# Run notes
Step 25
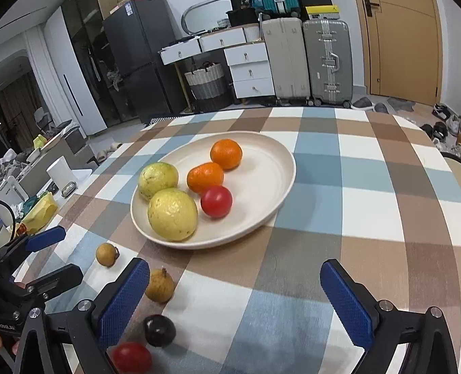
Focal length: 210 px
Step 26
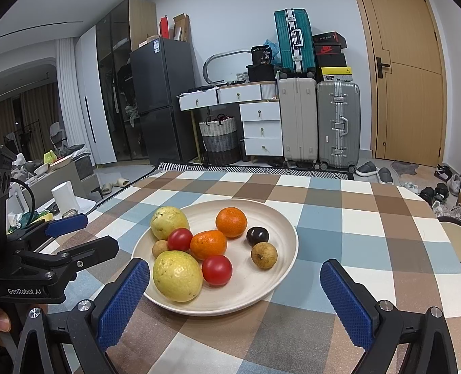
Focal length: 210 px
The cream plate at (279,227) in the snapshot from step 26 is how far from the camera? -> 0.27 metres
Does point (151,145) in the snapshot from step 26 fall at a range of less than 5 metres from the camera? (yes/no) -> Yes
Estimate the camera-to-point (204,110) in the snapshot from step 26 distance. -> 2.22 metres
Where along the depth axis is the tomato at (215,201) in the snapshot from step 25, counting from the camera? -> 0.21 metres
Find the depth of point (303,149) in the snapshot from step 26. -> 1.76 metres
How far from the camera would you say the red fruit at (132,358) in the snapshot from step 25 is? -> 0.10 metres
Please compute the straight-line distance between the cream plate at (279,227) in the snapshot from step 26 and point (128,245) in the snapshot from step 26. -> 0.24 metres
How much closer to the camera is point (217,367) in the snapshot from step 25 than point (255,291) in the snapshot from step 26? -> 0.08 metres
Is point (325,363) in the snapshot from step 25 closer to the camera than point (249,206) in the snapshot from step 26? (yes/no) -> Yes
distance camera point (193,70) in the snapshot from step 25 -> 1.82 metres
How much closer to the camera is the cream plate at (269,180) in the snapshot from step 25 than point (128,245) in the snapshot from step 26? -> 0.05 metres
